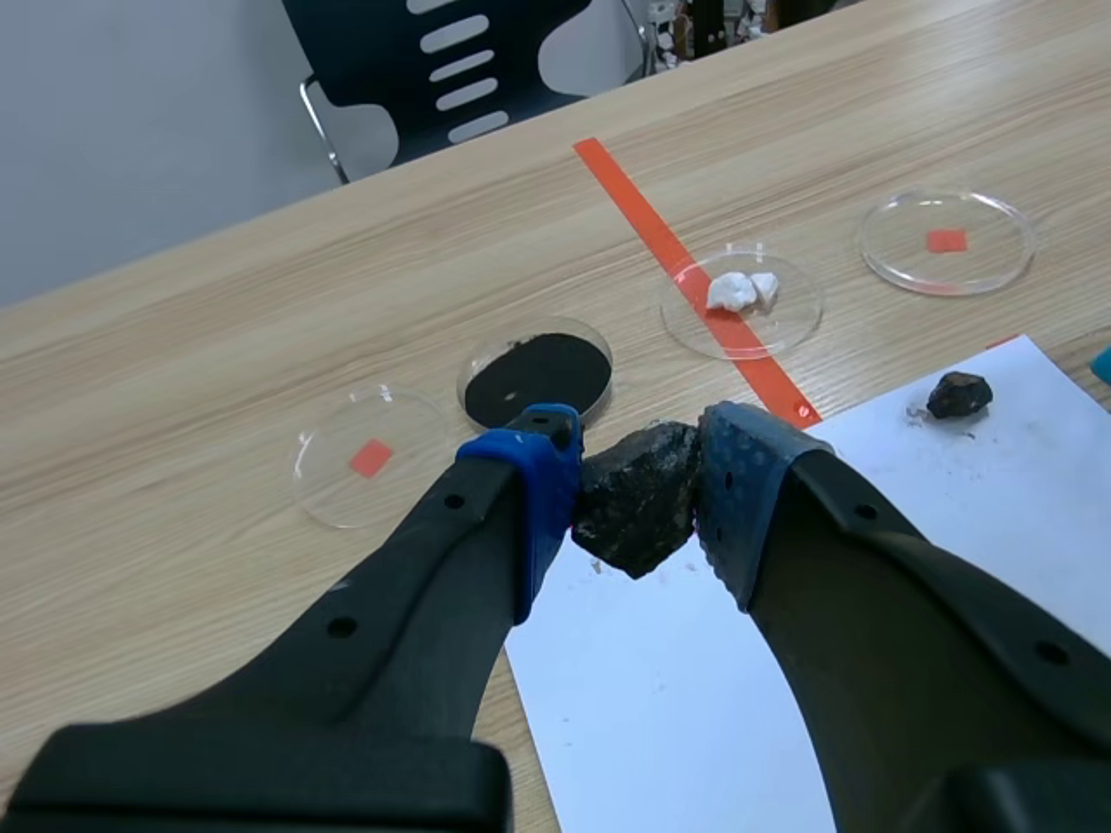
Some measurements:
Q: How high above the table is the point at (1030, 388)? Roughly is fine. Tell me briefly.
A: Its height is 0 inches.
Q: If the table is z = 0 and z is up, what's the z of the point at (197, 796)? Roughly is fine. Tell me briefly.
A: It's 9 inches up.
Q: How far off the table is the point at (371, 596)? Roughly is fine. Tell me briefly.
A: It's 8 inches up.
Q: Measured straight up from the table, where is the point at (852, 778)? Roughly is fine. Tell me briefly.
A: Its height is 7 inches.
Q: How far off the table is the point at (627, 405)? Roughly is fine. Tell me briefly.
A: It's 0 inches up.
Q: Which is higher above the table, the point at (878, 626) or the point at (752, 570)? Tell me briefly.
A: It's the point at (878, 626).
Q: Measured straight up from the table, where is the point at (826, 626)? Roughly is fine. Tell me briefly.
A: Its height is 7 inches.
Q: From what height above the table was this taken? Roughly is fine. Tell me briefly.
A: It's 11 inches up.
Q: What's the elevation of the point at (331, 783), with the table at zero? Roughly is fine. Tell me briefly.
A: It's 9 inches up.
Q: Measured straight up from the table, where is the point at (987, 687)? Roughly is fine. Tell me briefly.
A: Its height is 8 inches.
